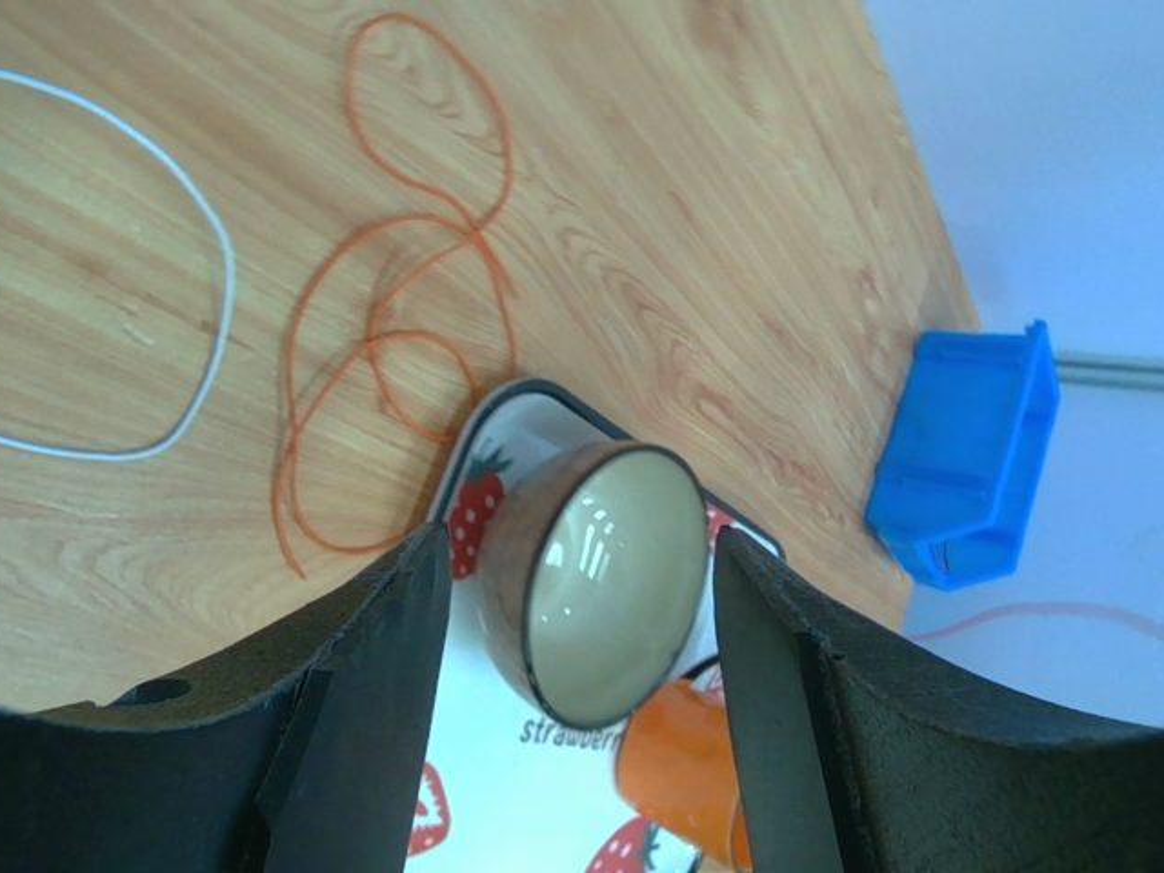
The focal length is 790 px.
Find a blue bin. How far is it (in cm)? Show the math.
Pixel: (959, 471)
Opposite edges: (929, 584), (994, 335)
Apparent size = √((994 − 929)² + (584 − 335)²) = 257 px
True size ≈ 25.0 cm
Distance = focal length × true size / apparent size = 790 × 25.0 / 257 = 76.8 cm
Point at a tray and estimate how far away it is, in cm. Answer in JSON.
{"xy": [522, 810], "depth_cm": 42.2}
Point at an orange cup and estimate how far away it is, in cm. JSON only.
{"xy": [679, 786], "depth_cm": 45.0}
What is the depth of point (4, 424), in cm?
22.2
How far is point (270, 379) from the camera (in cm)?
28.1
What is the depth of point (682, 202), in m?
0.454
